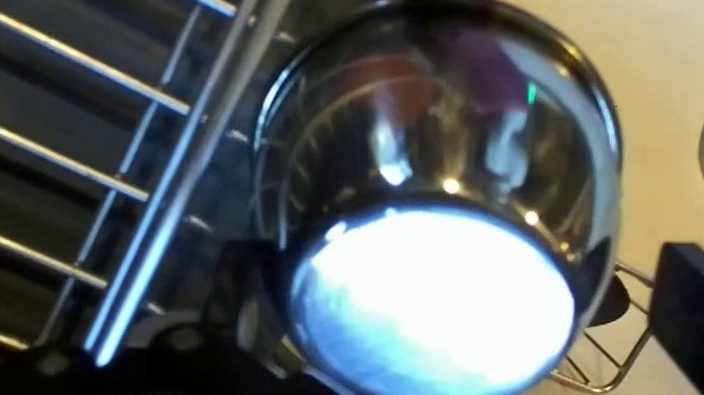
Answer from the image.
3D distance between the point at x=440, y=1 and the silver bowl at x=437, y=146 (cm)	4.2
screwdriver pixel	Not visible.
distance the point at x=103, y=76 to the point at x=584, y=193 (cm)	13.7
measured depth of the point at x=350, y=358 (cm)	14.4
